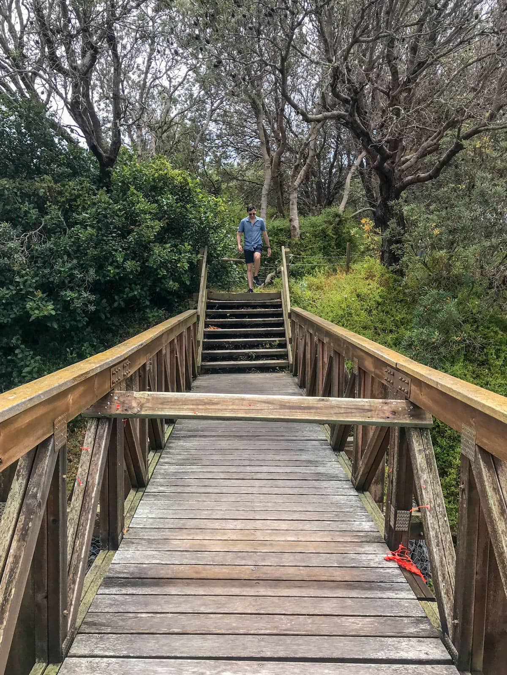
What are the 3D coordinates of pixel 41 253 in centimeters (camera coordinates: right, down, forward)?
(-409, -161, 898)

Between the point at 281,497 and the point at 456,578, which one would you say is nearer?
the point at 456,578

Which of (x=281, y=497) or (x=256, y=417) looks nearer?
(x=256, y=417)

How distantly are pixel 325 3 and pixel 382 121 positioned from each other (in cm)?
253

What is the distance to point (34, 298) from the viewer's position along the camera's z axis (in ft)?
29.5

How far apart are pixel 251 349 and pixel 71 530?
613 centimetres

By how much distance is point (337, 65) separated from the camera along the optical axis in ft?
25.3

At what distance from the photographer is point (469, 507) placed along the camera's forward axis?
179 centimetres

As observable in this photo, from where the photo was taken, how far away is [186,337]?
20.5ft

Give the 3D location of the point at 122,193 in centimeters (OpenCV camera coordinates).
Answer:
(-276, -306, 985)

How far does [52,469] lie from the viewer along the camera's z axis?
170cm

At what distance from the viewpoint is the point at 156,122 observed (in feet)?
54.1

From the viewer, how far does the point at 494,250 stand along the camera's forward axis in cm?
788

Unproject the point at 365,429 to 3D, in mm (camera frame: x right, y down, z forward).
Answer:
(794, 650, 3301)

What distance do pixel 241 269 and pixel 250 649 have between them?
37.0ft

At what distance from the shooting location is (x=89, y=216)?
920 centimetres

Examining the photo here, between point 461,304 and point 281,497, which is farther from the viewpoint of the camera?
point 461,304

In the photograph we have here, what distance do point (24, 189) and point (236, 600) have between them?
30.6 feet

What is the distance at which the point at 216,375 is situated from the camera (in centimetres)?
740

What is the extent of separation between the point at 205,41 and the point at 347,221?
9.34m

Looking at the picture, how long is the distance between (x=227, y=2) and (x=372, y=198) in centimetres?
973

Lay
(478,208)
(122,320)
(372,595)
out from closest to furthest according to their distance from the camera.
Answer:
(372,595) → (478,208) → (122,320)

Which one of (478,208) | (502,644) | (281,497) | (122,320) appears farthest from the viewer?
(122,320)
